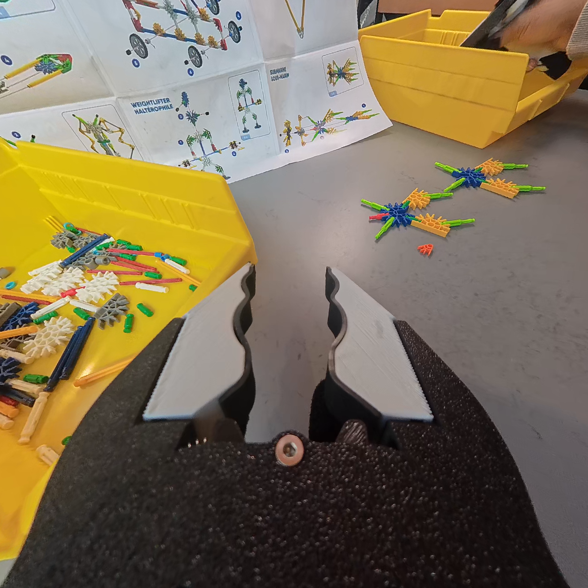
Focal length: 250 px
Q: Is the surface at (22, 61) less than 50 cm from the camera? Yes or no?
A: yes
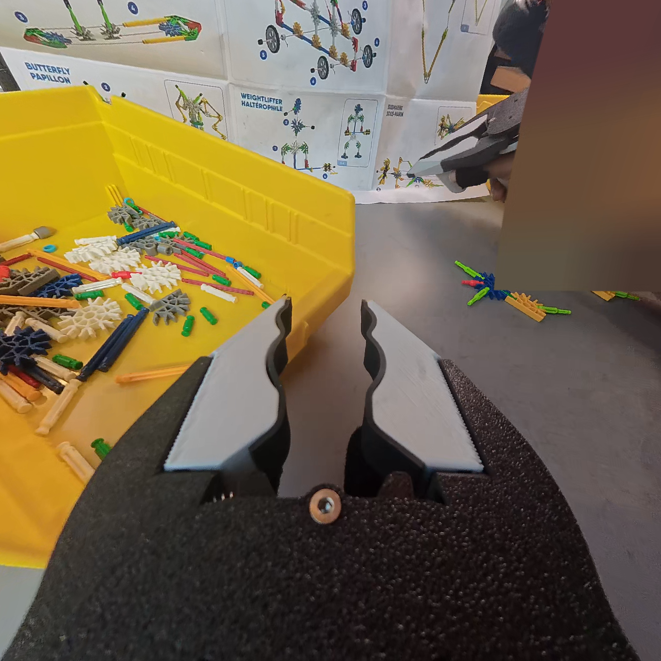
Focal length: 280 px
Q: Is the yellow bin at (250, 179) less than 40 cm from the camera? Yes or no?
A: yes
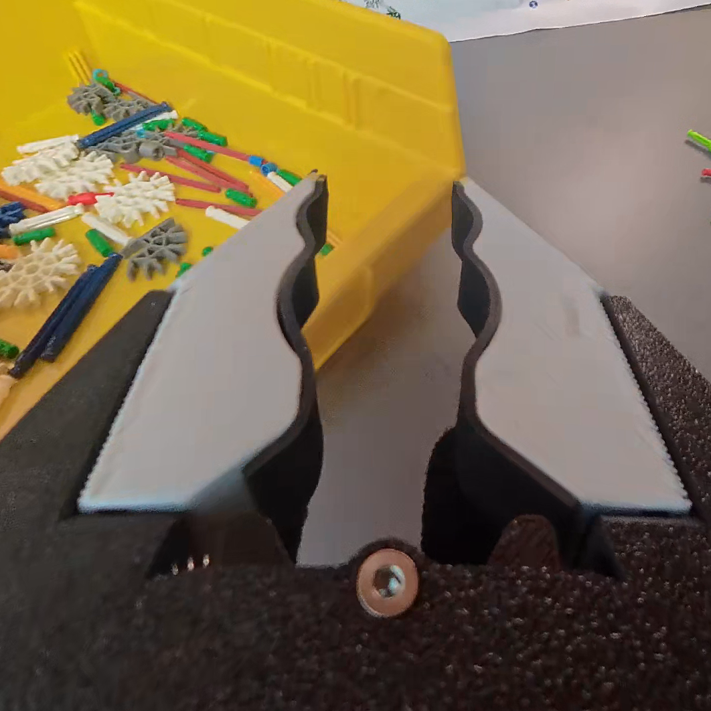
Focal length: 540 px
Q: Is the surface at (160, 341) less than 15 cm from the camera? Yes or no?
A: yes
